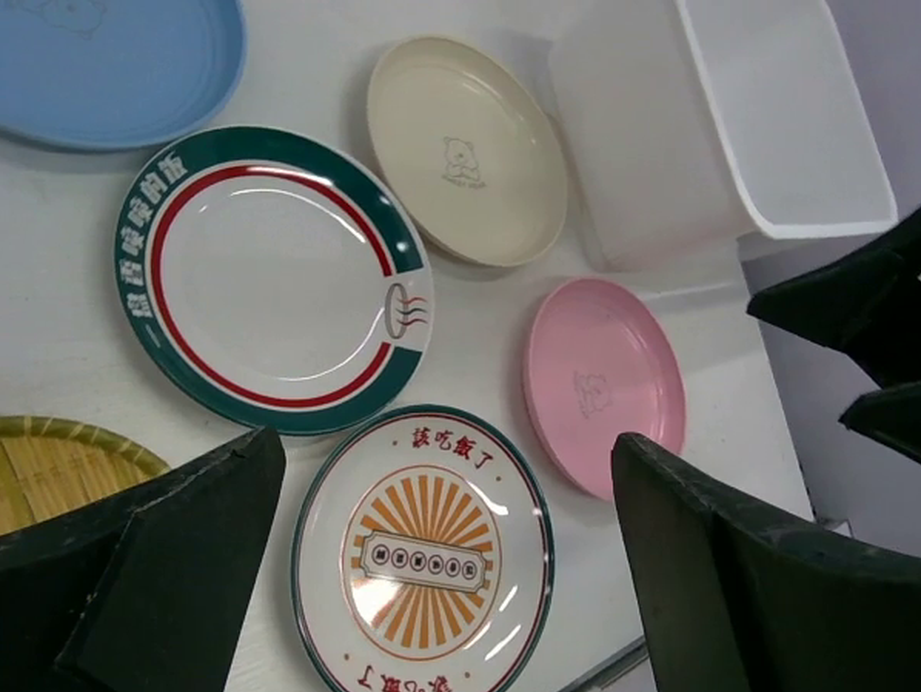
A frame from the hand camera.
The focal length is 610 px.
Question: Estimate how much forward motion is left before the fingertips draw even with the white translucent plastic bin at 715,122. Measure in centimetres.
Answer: Close to 33.5 cm.

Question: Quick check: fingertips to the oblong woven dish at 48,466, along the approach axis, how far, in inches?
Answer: I'd say 2.5 in.

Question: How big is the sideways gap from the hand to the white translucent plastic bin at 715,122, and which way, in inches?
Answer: Approximately 7.2 in to the right.

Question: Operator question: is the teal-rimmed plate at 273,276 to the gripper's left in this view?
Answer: Yes.

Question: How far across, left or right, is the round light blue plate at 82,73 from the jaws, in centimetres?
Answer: Should be 21.3 cm to the left.

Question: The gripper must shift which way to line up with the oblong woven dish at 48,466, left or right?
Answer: Left, that's it.

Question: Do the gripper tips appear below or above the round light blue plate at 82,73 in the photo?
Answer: The gripper tips appear below the round light blue plate at 82,73 in the photo.

